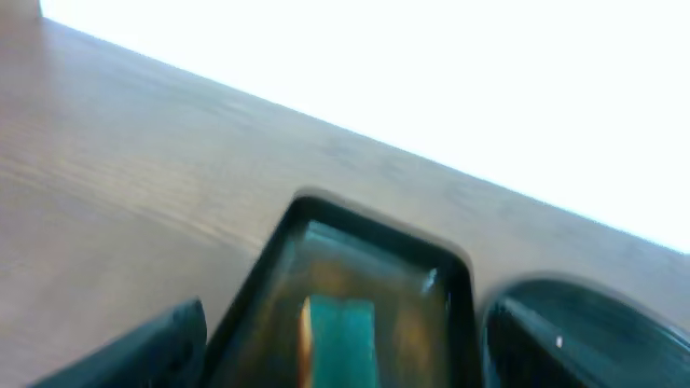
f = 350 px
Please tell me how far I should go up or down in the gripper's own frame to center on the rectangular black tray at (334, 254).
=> down 135 millimetres
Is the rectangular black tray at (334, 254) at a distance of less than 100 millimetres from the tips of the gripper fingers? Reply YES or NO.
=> NO
